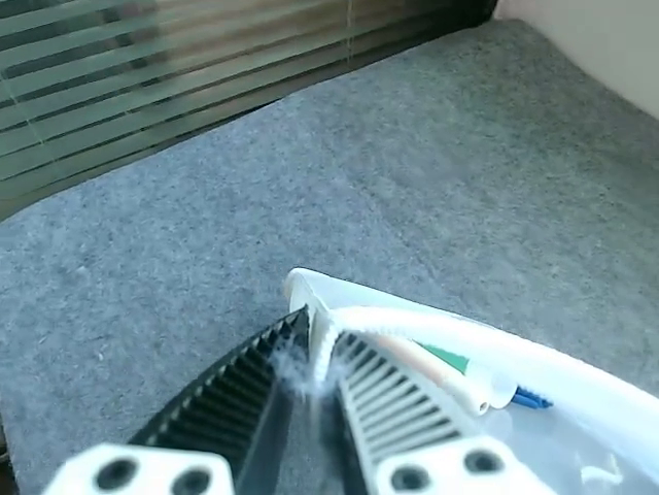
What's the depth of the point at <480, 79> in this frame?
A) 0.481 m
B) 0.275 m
A
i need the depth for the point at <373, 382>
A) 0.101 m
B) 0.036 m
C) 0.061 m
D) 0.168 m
A
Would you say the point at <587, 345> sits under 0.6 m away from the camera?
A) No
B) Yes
B
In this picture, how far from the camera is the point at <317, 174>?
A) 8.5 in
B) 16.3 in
B
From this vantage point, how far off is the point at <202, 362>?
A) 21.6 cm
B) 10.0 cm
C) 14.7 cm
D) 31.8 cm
D
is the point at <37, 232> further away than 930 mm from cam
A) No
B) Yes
A
